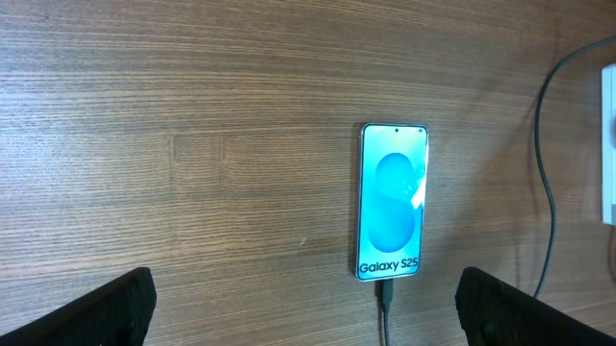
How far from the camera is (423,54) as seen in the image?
0.299 m

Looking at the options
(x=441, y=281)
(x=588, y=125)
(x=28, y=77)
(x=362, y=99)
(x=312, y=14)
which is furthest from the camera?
(x=588, y=125)

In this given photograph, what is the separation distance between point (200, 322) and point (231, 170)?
0.128 metres

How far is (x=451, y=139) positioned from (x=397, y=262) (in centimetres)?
13.7

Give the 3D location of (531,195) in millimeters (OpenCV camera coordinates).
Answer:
(264, 26, 366)

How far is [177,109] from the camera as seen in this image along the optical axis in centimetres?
23.4

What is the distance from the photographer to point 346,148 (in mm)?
282

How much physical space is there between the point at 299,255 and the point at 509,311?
21.7cm

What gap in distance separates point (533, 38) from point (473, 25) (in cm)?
8.8

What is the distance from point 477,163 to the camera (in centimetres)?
33.4

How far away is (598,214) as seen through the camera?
0.410 metres

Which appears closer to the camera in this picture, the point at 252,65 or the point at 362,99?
the point at 252,65

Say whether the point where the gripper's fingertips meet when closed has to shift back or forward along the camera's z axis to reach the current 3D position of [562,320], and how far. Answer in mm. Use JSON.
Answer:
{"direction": "back", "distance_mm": 33}

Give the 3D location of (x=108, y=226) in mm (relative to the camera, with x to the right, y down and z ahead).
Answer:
(-147, 38, 227)

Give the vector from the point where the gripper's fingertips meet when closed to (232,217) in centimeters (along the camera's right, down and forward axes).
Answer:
(-6.1, 0.2, 16.0)

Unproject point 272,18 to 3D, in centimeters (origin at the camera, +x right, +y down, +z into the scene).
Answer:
(-2.9, -12.5, 25.1)

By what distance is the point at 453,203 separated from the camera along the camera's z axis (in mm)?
328

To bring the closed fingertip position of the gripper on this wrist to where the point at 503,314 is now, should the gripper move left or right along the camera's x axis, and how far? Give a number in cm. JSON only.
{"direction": "right", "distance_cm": 4.8}

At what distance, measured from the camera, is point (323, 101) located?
27.1 cm

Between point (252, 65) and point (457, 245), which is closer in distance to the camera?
point (252, 65)

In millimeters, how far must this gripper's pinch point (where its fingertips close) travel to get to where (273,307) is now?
200

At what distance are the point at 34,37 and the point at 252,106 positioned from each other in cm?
14.8

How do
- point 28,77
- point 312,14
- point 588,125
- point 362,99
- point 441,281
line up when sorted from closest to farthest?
point 28,77 < point 312,14 < point 362,99 < point 441,281 < point 588,125

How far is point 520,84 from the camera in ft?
1.128

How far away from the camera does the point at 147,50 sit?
8.84 inches

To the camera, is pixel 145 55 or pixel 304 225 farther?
pixel 304 225

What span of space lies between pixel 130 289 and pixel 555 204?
46.3 cm
